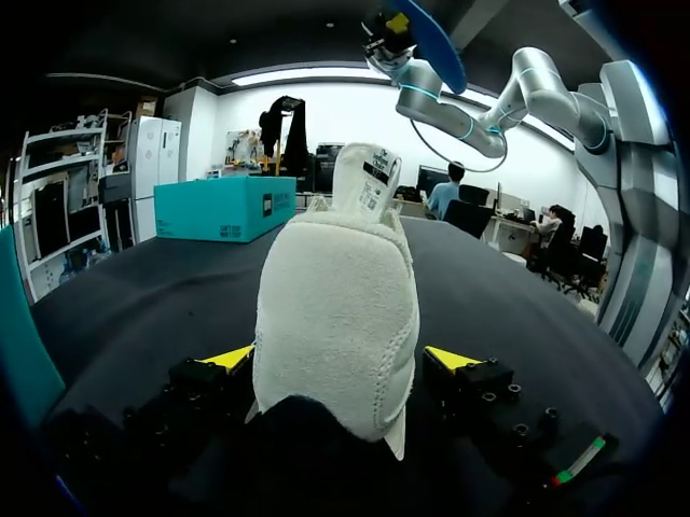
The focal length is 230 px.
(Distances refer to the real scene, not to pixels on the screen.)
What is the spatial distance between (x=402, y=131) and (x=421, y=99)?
289.9 cm

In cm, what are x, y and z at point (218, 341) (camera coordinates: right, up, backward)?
(-10.9, -6.8, -16.9)

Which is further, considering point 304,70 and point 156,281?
point 304,70

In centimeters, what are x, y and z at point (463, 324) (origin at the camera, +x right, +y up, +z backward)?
(13.2, -6.7, -21.9)

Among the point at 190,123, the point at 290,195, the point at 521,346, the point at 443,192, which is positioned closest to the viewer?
the point at 521,346

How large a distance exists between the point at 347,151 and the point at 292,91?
12.068ft

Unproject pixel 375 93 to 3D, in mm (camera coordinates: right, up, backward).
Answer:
(483, 2517, -2635)

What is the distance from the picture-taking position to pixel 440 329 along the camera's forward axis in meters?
0.213

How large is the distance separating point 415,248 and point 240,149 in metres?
3.548

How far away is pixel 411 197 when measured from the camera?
2.620 meters

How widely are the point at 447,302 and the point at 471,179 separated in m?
3.449

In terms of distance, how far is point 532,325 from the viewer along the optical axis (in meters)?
0.208

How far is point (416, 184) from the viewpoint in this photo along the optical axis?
292.6 cm

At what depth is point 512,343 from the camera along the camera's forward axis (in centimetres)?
18.3

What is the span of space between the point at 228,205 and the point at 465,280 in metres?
0.466

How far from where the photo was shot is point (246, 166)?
3016mm

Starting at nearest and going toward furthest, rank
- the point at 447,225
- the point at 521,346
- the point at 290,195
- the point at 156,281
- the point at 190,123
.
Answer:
the point at 521,346, the point at 156,281, the point at 290,195, the point at 447,225, the point at 190,123

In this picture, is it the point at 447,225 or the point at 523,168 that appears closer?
the point at 447,225

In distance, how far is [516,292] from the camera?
29.9cm

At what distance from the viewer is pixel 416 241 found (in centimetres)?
55.4

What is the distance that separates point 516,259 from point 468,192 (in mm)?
961

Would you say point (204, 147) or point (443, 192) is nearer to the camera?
point (443, 192)

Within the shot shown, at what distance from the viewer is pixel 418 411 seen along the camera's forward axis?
121 mm
